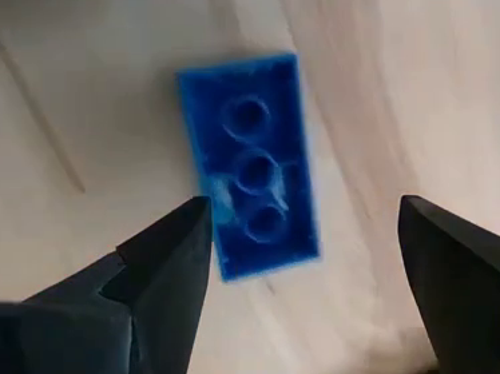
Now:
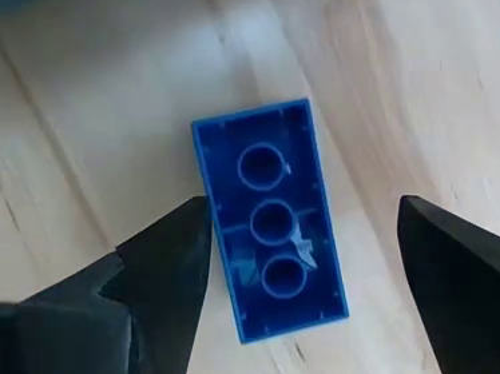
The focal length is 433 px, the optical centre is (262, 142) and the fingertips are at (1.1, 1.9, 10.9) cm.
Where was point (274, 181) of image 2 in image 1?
[259, 134]
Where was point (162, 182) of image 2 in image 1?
[140, 125]
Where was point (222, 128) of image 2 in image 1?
[210, 81]
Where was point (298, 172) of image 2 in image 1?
[282, 126]
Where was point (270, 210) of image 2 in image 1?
[255, 162]
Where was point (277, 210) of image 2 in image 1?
[261, 162]
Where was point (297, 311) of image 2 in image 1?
[274, 254]
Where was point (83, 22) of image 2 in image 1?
out of view
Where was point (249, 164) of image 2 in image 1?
[235, 117]
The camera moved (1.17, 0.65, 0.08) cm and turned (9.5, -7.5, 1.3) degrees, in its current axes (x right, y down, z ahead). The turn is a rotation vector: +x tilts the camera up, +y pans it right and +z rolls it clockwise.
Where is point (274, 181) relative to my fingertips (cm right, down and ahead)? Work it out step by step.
Same point in image 1: (259, 134)
Lens distortion: small
Without the rotation = (259, 134) rotated by (-9.5, 7.5, -1.3) degrees = (317, 206)
Shift in x = 317 - 274 = 43 px
Pixels from centre = 317 - 262 = 55 px
Depth = (focal length × move right - pixels from centre × move ahead) / shift = (433 × 1.17 - 55 × 0.08) / 43 = (506.61 - 4.4) / 43 = 502.21 / 43 = 11.7 cm
Right of the camera = (x - centre x) × depth / focal length = (274 - 262) × 11.7 / 433 = 0.3 cm
Down from the camera = (y - centre y) × depth / focal length = (181 - 142) × 11.7 / 433 = 1.1 cm
From the fingertips = (right, down, depth) - fingertips = (0.3, 1.1, 11.7) - (1.1, 1.9, 10.9) = (-0.8, -0.8, 0.8) cm
Between the fingers? maybe
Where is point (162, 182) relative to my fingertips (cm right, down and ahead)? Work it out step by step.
Same point in image 1: (140, 125)
Lens distortion: small
Without the rotation = (140, 125) rotated by (-9.5, 7.5, -1.3) degrees = (199, 199)
Shift in x = 199 - 162 = 37 px
Pixels from centre = 199 - 262 = -63 px
Depth = (focal length × move right - pixels from centre × move ahead) / shift = (433 × 1.17 - (-63) × 0.08) / 37 = (506.61 - (-5.04)) / 37 = 511.65 / 37 = 13.8 cm
Right of the camera = (x - centre x) × depth / focal length = (162 - 262) × 13.8 / 433 = -3.2 cm
Down from the camera = (y - centre y) × depth / focal length = (182 - 142) × 13.8 / 433 = 1.3 cm
From the fingertips = (right, down, depth) - fingertips = (-3.2, 1.3, 13.8) - (1.1, 1.9, 10.9) = (-4.3, -0.6, 2.9) cm
Between the fingers? no
